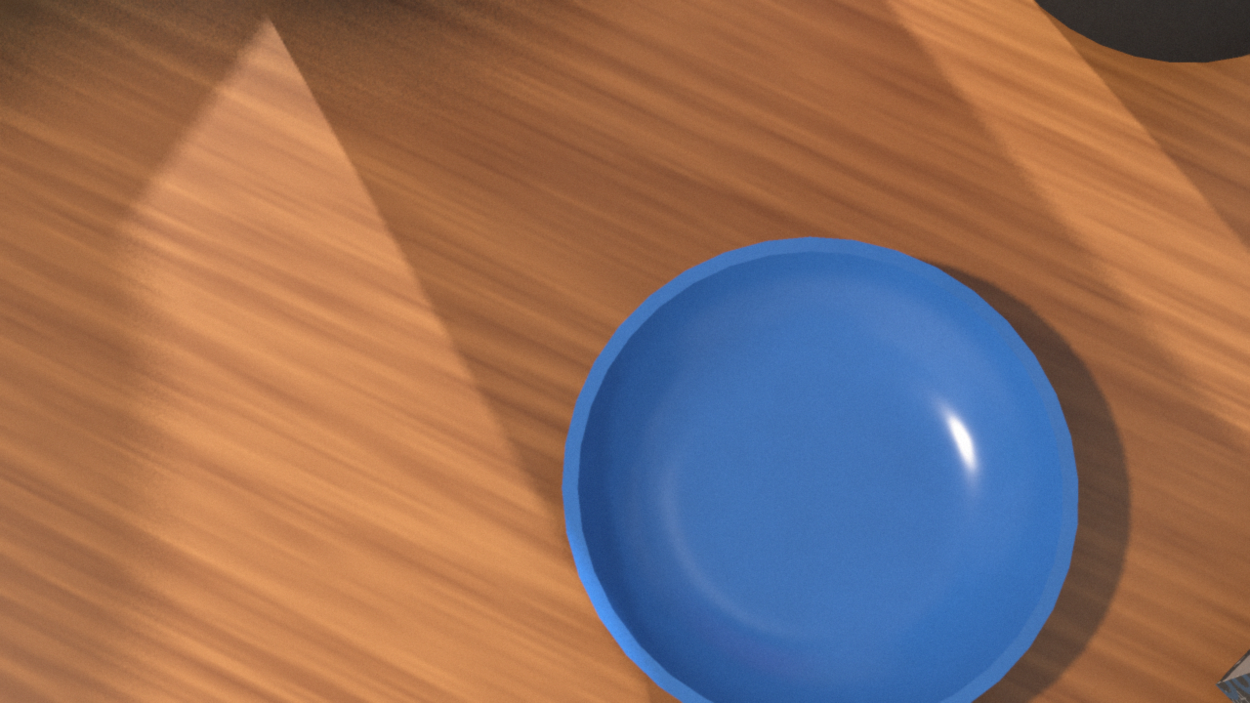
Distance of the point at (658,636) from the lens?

41.1 cm.

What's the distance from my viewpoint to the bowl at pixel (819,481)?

42.9 cm.

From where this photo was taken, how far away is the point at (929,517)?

42.8 cm.

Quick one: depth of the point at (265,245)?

44.2 cm.

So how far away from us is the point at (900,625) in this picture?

42.2 cm.

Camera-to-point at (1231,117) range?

45.6 cm.

